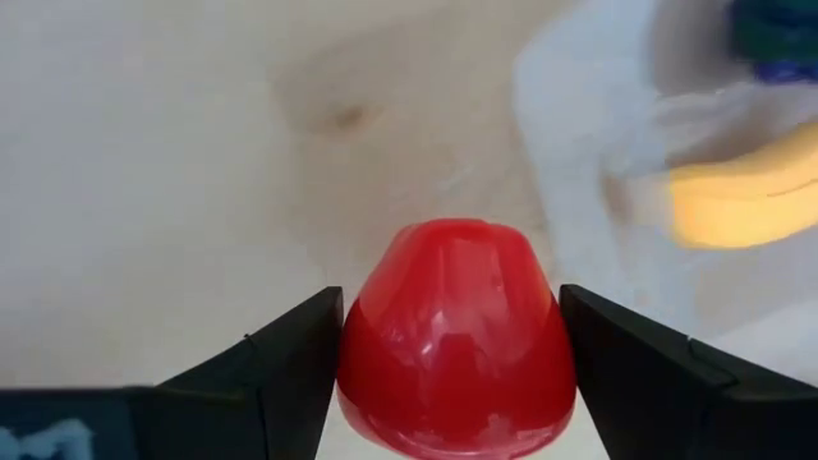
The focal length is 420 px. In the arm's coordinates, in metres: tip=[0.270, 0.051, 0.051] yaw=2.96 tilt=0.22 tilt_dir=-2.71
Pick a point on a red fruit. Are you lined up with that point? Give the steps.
Red fruit: at (458, 381)
Spot straight below the gripper: (451, 302)
Error right in the picture ≈ -0.008 m
Error up in the picture ≈ -0.001 m
Picture right, in the arm's axes = (cos(yaw), sin(yaw)) = (cos(2.96), sin(2.96)) = (-0.984, 0.181)
Picture up, in the arm's axes = (-sin(yaw), cos(yaw)) = (-0.181, -0.984)
Move = error right × picture right + error up × picture up = -0.008 × (-0.984, 0.181) + (-0.001) × (-0.181, -0.984) = (0.008, 0.000) m
Target = tip + move = (0.270, 0.051) + (0.008, 0.000) = (0.278, 0.051) m
Length of the move = √(0.008² + 0.000²) = 0.008 m
Lined up (within 0.02 m)? 0.008 < 0.02, so yes
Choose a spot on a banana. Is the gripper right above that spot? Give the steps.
Banana: at (743, 198)
Spot straight below the gripper: (451, 302)
Error right in the picture ≈ 0.115 m
Error up in the picture ≈ 0.021 m
Picture right, in the arm's axes = (cos(yaw), sin(yaw)) = (cos(2.96), sin(2.96)) = (-0.984, 0.181)
Picture up, in the arm's axes = (-sin(yaw), cos(yaw)) = (-0.181, -0.984)
Move = error right × picture right + error up × picture up = 0.115 × (-0.984, 0.181) + 0.021 × (-0.181, -0.984) = (-0.117, 0.000) m
Target = tip + move = (0.270, 0.051) + (-0.117, 0.000) = (0.153, 0.051) m
Length of the move = √((-0.117)² + 0.000²) = 0.117 m
Lined up (within 0.02 m)? 0.117 ≥ 0.02, so no
